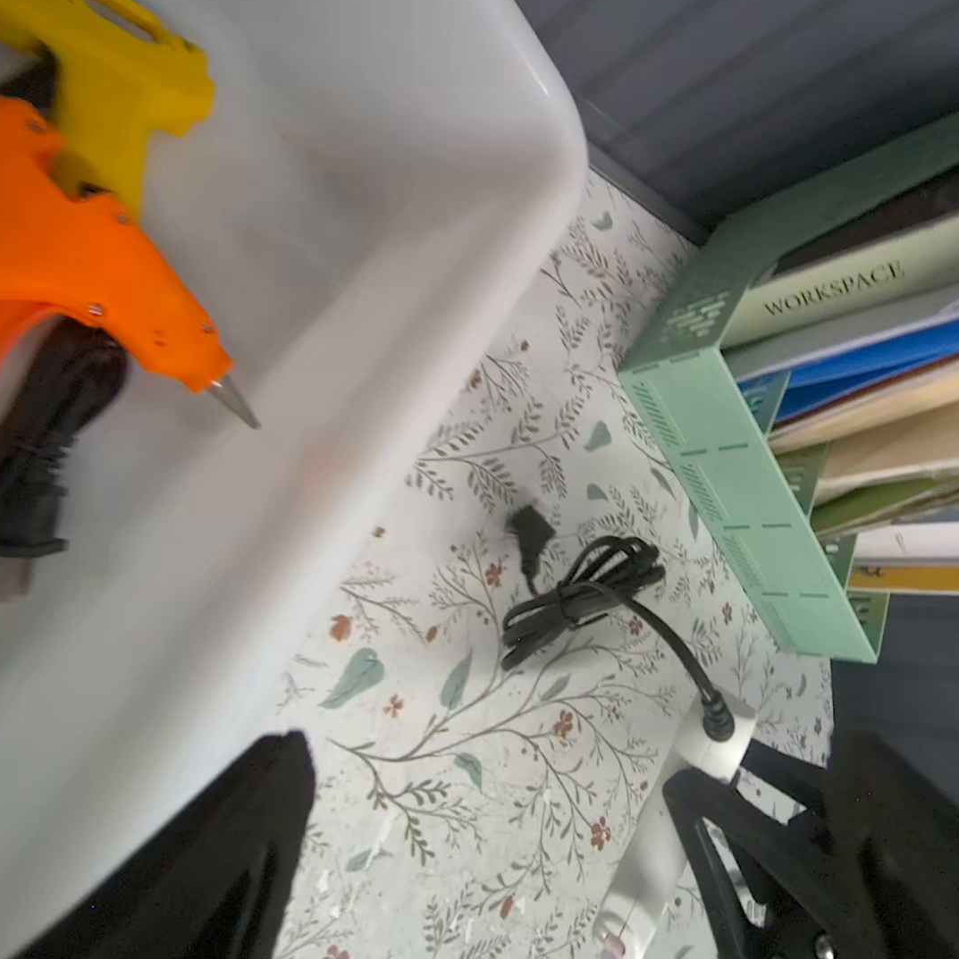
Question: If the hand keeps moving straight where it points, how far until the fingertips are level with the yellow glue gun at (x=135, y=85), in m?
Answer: 0.210 m

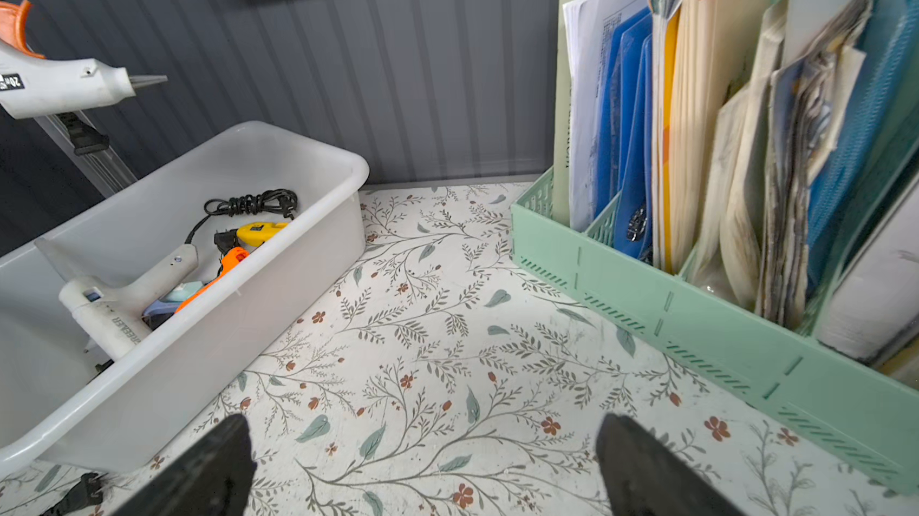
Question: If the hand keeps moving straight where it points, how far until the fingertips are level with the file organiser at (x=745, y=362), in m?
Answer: 0.147 m

